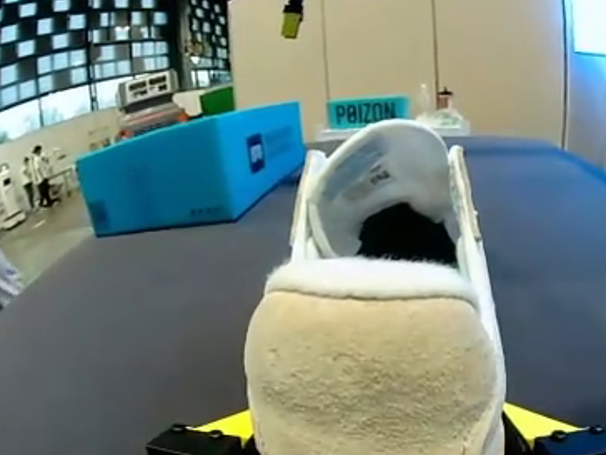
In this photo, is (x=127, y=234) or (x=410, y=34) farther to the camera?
(x=410, y=34)

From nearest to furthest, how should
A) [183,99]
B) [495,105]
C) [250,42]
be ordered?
[495,105]
[250,42]
[183,99]

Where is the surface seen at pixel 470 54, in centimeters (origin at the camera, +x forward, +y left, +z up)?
(181.2, -94.7, 111.2)

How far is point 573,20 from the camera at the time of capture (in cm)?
129.6

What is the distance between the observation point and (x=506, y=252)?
281mm

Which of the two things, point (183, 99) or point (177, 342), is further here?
point (183, 99)

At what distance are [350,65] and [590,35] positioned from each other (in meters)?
1.542

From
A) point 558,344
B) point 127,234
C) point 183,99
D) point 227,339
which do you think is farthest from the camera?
point 183,99

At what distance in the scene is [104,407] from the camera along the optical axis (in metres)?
0.187

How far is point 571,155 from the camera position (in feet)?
2.075

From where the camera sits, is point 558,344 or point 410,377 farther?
point 558,344

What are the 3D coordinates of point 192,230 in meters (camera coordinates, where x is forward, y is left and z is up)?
(0.472, 0.154, -0.001)

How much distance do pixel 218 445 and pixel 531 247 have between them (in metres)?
0.319

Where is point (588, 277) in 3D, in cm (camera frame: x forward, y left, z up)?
(21.7, -23.1, -3.5)

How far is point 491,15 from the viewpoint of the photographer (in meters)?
1.641

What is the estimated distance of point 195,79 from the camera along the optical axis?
20.577 feet

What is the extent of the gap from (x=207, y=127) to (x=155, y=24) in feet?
24.577

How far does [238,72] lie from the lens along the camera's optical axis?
263.0 centimetres

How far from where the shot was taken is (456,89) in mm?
1940

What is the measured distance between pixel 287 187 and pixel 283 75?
2.192 m

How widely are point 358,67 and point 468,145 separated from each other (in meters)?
1.686

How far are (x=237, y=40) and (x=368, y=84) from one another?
1162 millimetres

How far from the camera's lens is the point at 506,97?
1.792m
